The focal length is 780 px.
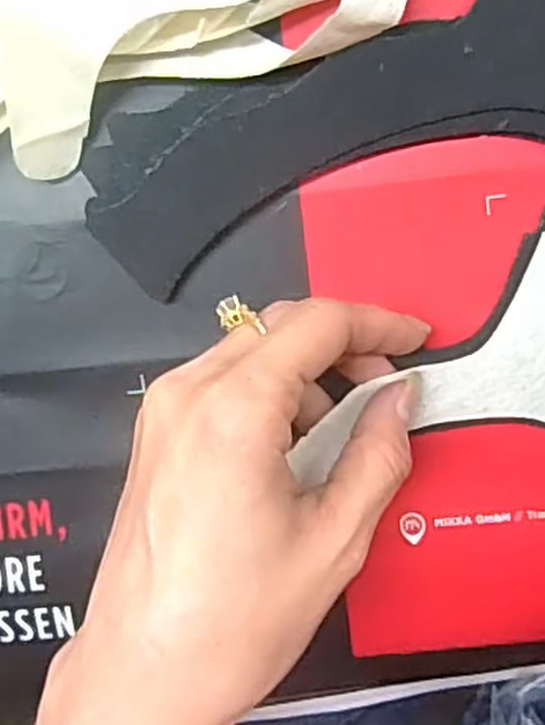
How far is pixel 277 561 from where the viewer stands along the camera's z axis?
0.20m

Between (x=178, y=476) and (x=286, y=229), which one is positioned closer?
(x=178, y=476)

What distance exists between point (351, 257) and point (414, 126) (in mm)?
47

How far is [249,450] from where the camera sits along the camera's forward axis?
7.67 inches

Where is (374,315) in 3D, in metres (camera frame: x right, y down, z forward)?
(0.029, -0.014, 0.225)

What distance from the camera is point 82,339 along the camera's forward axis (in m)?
0.26

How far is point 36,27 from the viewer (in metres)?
0.22

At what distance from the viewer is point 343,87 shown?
0.765 ft

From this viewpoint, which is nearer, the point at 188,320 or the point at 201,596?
the point at 201,596

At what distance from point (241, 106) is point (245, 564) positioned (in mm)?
135

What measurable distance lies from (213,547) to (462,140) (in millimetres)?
143

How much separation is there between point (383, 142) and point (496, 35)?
0.154ft

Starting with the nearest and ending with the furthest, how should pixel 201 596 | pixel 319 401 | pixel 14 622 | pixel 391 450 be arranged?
pixel 201 596
pixel 391 450
pixel 319 401
pixel 14 622

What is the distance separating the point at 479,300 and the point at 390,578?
0.10 metres

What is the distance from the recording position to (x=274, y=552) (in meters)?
0.20

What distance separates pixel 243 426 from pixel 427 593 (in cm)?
11.8

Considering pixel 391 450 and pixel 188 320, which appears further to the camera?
pixel 188 320

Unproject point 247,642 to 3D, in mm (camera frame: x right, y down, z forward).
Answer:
(-6, 67, 202)

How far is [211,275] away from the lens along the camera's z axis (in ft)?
0.85

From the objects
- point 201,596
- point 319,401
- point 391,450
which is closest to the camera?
point 201,596

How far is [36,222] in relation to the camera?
0.26m

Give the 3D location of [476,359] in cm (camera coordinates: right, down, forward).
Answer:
(6.6, -0.2, 25.5)

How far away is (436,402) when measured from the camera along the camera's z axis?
0.843 ft
